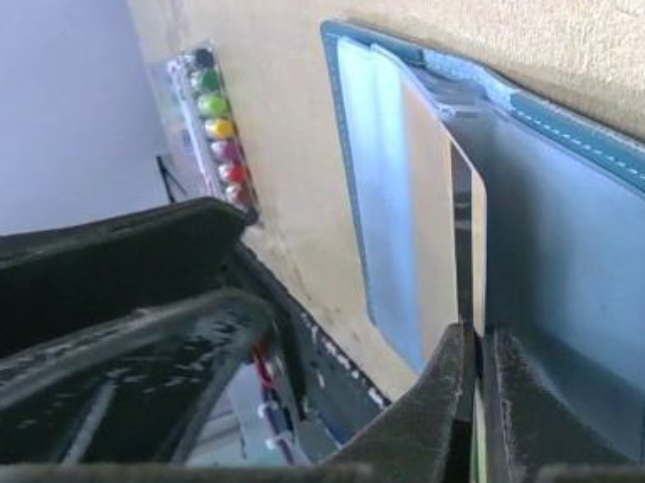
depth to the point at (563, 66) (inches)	5
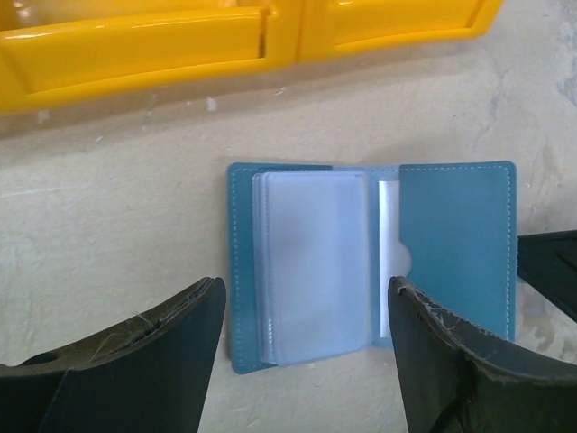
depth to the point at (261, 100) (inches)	8
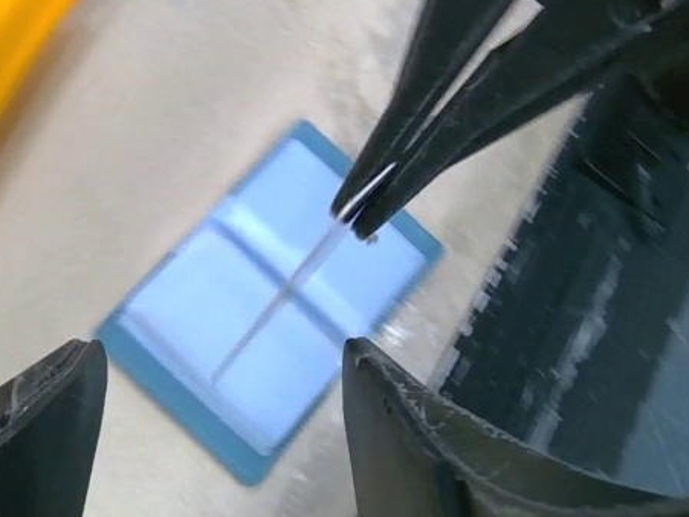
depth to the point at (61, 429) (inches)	4
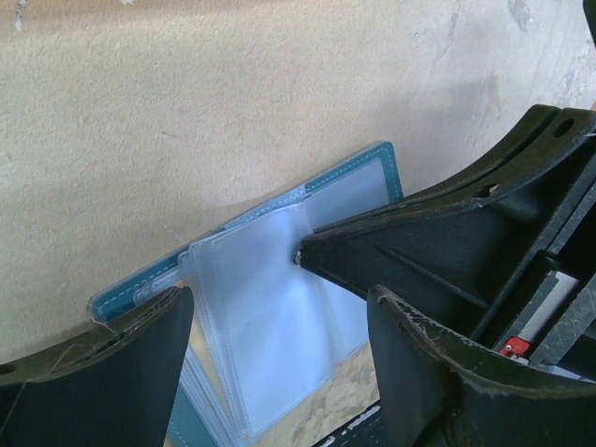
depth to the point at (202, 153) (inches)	6
